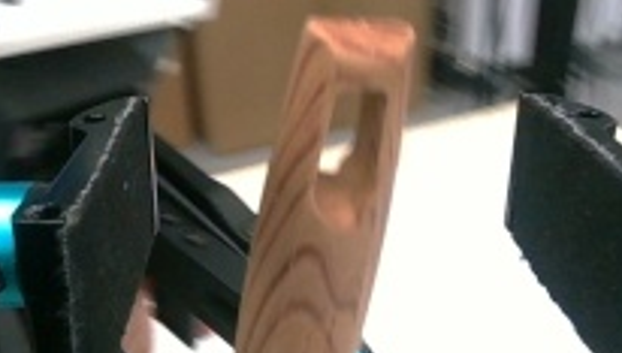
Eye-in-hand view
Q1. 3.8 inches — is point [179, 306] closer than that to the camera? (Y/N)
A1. N

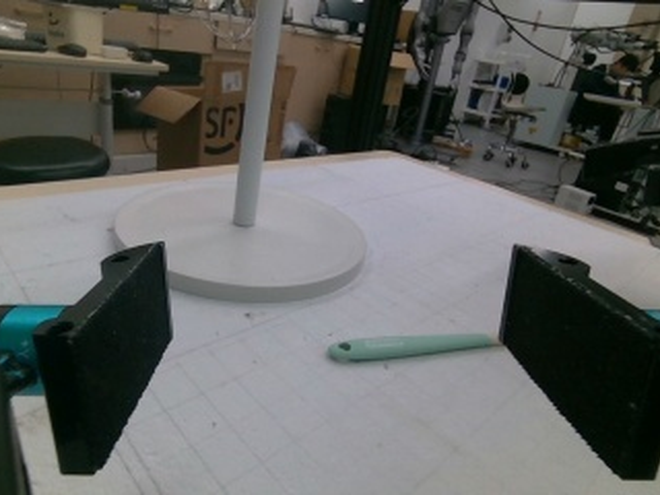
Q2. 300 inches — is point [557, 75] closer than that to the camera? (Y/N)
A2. Y

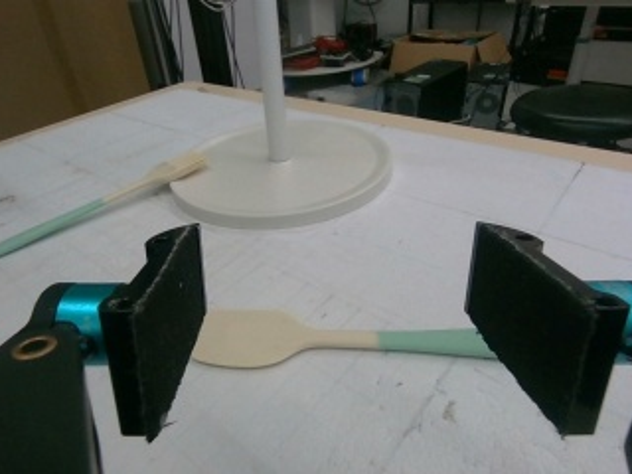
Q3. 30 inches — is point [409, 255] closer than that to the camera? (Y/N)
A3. Y

